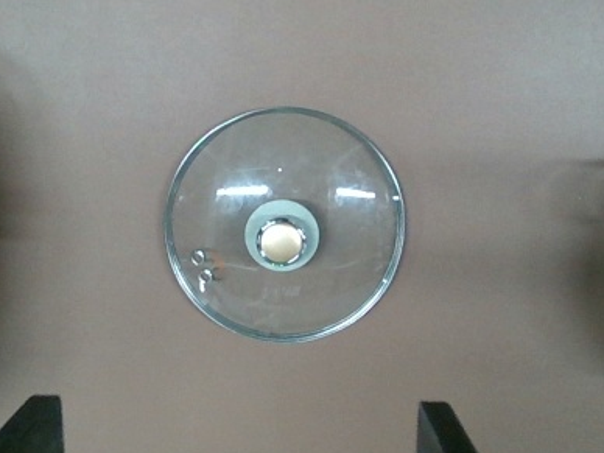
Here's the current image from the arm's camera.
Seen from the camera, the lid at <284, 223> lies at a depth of 56.1 centimetres.
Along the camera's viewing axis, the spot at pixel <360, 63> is 58.0 centimetres out.
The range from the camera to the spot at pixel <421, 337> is 63.7 centimetres.
